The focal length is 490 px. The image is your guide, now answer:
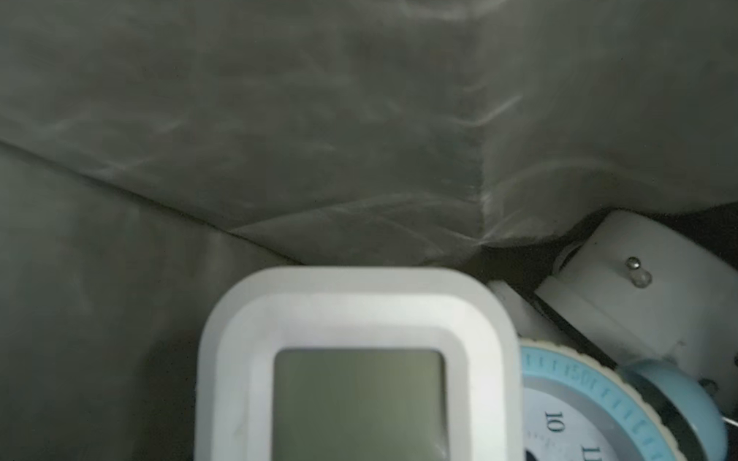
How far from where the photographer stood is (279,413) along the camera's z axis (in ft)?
0.269

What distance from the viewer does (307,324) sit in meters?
0.082

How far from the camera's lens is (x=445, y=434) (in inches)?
3.34

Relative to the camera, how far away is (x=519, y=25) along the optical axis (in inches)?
2.82

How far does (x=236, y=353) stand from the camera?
3.15 inches

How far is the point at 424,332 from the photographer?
0.279 feet

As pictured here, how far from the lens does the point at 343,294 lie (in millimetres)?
82

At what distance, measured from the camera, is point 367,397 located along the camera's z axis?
0.084m

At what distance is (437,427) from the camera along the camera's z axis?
0.278 feet
